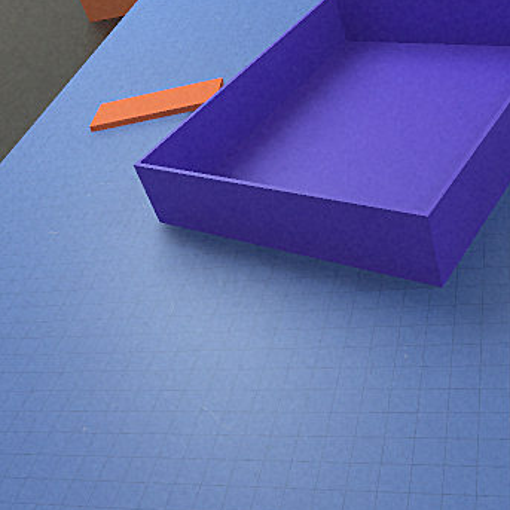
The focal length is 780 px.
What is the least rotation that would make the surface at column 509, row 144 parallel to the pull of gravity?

Approximately 0°.

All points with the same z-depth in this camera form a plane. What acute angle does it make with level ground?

Approximately 53°.

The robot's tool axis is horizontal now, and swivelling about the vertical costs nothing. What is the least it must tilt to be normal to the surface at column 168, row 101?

Approximately 89°.

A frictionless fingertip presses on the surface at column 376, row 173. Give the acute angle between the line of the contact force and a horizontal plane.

Approximately 90°.

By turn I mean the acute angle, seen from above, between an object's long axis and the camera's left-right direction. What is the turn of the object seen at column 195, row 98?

Approximately 6°.

